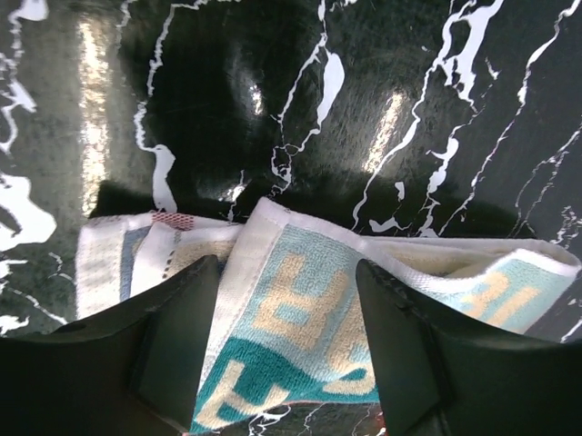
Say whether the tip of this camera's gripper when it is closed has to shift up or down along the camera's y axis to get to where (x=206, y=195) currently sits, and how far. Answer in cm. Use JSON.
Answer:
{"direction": "up", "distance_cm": 3.0}

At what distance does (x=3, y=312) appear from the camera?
0.516ft

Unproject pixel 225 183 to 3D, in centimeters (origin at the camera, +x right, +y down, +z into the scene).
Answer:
(-2.8, -1.6, 14.9)

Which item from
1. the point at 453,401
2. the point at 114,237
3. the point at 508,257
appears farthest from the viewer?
the point at 508,257

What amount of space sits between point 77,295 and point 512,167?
0.215m

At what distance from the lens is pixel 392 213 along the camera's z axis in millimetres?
180

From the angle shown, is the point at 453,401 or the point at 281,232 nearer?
the point at 453,401

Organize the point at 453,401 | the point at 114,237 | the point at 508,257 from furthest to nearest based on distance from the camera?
the point at 508,257
the point at 114,237
the point at 453,401

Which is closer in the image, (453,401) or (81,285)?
(453,401)

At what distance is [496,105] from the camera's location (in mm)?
160

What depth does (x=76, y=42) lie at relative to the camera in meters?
0.110

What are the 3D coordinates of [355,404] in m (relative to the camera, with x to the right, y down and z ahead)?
(0.050, 0.147, 0.283)

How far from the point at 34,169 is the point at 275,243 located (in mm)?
94

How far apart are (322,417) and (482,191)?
8.33 inches

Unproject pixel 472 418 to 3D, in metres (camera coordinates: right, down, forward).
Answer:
(0.032, 0.036, 0.063)

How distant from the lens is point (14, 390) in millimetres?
44

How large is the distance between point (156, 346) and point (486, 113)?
165 millimetres

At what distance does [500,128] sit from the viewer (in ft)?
0.549

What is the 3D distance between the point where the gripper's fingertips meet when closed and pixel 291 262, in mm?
6

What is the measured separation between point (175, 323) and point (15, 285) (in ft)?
0.342

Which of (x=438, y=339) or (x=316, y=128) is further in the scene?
(x=316, y=128)

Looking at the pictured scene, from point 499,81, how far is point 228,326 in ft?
0.532

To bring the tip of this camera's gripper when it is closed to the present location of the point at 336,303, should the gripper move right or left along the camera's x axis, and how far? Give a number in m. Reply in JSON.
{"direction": "right", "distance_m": 0.022}

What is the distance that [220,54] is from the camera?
12.1cm

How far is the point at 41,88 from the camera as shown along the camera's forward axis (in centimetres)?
11.4

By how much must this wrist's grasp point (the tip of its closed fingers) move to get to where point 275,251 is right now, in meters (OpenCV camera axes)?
(-0.005, -0.007, 0.002)

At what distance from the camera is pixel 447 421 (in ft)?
0.232
